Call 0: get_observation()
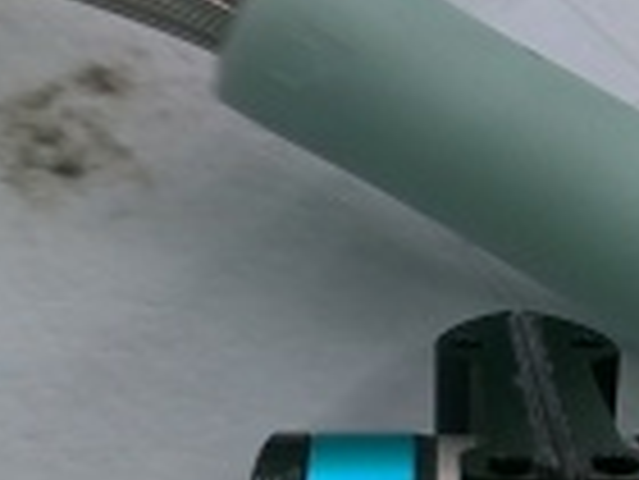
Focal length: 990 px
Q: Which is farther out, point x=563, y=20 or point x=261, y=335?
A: point x=563, y=20
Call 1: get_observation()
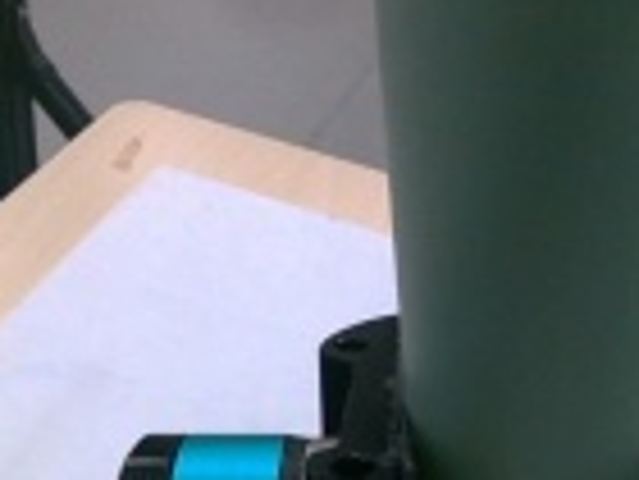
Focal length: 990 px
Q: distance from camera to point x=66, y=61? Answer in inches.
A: 83.9 inches
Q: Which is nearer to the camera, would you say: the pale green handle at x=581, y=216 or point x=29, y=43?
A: the pale green handle at x=581, y=216
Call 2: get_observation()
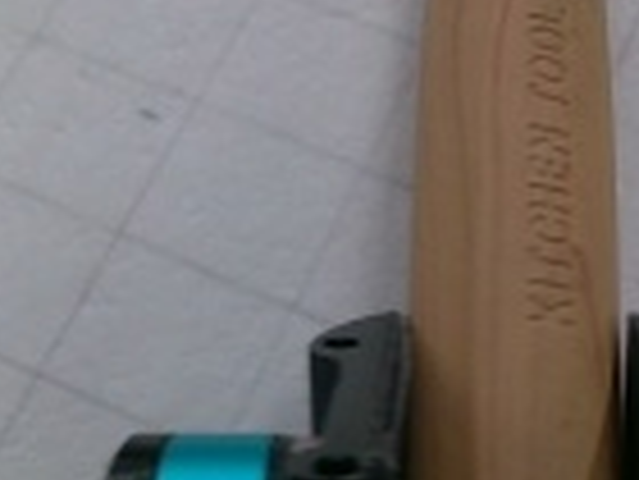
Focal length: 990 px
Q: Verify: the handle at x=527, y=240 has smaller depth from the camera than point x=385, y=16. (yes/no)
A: yes
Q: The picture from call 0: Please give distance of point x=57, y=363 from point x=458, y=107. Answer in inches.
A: 2.3 inches
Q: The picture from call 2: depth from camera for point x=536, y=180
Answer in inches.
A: 3.6 inches
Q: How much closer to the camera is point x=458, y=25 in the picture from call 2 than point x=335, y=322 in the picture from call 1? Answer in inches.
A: 19.2 inches
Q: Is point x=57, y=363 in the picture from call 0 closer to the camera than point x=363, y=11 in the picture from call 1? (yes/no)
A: yes
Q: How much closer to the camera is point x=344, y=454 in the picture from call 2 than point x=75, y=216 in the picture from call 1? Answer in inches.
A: 23.2 inches
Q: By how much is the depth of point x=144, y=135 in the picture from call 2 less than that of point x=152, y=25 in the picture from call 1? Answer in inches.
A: 85.8 inches
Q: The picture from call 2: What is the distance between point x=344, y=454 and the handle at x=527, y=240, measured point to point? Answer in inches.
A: 1.2 inches
